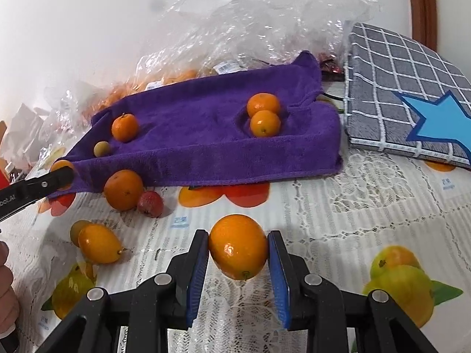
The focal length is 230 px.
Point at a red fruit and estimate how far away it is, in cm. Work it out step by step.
Position in the image: (150, 203)
Endpoints: (146, 215), (157, 192)
Size in the image = √((157 - 146)² + (215 - 192)²) = 25 px
True size ≈ 2.1 cm
Distance from the camera = focal length · true size / size in the image = 230 · 2.1 / 25 = 19.3 cm
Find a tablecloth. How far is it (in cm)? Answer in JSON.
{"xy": [343, 205], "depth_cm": 16.0}
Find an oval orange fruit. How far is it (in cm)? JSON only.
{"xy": [99, 243], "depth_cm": 14.9}
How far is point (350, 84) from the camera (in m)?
0.255
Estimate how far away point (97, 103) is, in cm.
40.9
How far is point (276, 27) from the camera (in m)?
0.336
